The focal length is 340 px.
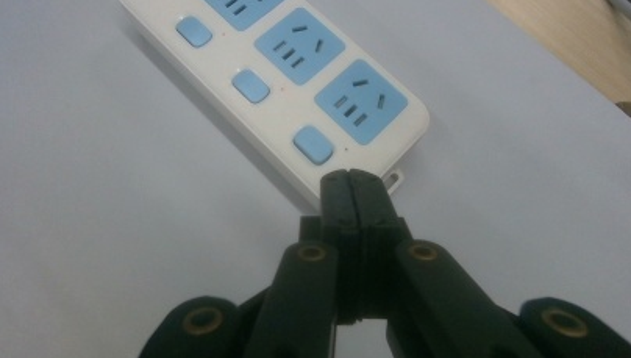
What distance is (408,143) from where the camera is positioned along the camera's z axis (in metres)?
0.160

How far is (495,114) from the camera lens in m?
0.200

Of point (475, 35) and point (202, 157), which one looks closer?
point (202, 157)

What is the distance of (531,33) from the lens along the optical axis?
23.2 cm

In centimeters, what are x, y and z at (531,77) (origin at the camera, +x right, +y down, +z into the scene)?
(13.4, -6.3, 20.8)

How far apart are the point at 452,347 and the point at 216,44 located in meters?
0.164

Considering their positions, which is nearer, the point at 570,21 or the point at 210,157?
the point at 210,157

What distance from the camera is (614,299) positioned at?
178 mm

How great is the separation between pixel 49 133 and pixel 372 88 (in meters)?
0.171

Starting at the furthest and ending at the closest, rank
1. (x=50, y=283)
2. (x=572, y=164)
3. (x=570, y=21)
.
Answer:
(x=570, y=21), (x=572, y=164), (x=50, y=283)

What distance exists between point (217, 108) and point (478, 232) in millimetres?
153

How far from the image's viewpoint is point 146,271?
166mm

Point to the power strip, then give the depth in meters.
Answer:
[300,74], 0.165 meters

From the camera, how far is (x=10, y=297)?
0.524 feet

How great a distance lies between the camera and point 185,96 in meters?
0.190

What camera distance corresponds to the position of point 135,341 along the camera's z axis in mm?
159

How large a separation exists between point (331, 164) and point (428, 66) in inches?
3.96

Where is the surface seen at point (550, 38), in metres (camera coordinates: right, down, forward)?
(0.165, -0.099, 0.234)
